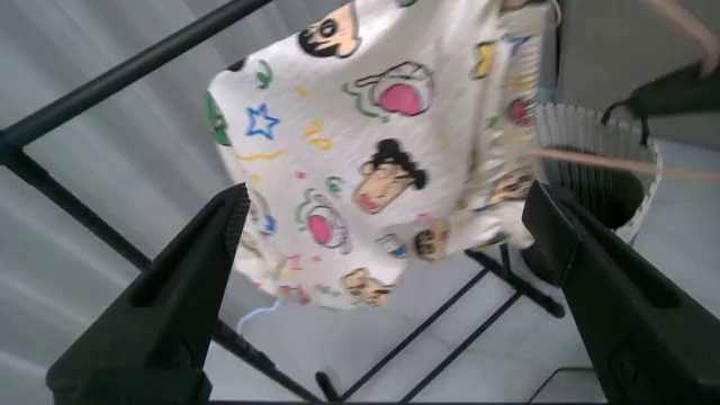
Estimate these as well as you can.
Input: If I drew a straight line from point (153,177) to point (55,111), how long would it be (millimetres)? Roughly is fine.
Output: ~530 mm
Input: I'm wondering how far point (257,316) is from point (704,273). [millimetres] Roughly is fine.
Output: ~1555 mm
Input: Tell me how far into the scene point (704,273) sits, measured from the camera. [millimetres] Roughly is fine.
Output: ~1058 mm
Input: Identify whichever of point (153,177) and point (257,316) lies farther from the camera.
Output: point (257,316)
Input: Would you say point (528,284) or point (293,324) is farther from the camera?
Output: point (293,324)
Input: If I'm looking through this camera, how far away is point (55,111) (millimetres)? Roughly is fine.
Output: ~579 mm
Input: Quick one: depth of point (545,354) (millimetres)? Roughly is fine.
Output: ~1076 mm
